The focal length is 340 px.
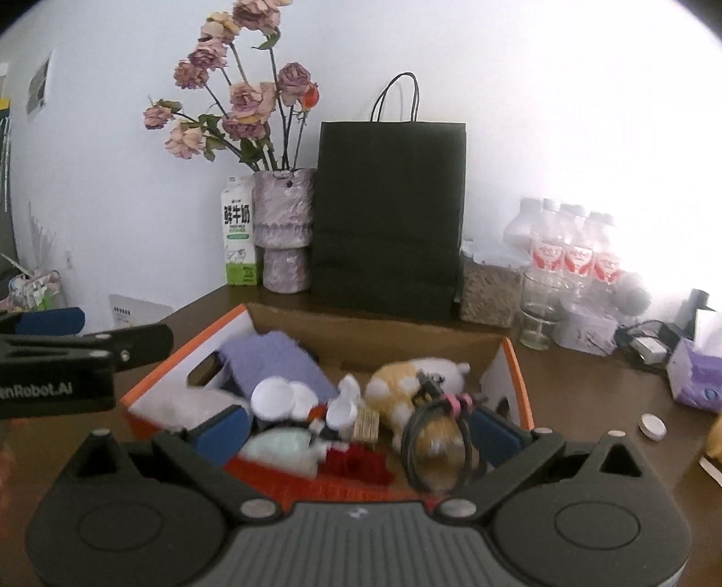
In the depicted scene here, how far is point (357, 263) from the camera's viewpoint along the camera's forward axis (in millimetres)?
589

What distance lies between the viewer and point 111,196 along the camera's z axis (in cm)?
92.2

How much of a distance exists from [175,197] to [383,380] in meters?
0.824

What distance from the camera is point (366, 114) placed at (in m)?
0.603

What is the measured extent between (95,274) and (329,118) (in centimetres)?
115.7

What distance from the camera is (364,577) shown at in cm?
3.6

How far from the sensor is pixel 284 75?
44.7 centimetres

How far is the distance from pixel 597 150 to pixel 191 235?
38.29 inches

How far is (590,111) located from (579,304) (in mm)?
363

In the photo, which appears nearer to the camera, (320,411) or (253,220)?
(320,411)

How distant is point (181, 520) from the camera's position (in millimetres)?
44

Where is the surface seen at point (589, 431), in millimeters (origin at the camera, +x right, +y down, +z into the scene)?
(261, 149, 300)

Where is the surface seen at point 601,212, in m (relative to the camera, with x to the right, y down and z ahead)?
(0.446, -0.163, 0.508)

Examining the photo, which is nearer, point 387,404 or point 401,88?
point 387,404

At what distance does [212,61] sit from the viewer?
40.9 cm

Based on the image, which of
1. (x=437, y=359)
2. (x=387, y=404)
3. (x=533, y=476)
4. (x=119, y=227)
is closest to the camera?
(x=533, y=476)

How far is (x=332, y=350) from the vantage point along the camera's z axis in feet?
1.363

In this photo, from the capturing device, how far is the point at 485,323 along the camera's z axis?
55.4 cm

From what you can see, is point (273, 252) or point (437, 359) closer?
point (437, 359)

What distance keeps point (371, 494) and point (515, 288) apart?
0.439 metres

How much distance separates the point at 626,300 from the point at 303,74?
2.206ft

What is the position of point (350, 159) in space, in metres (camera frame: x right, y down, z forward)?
(-0.018, -0.226, 0.543)

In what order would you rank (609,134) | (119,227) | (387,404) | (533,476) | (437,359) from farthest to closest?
(119,227) → (609,134) → (437,359) → (387,404) → (533,476)
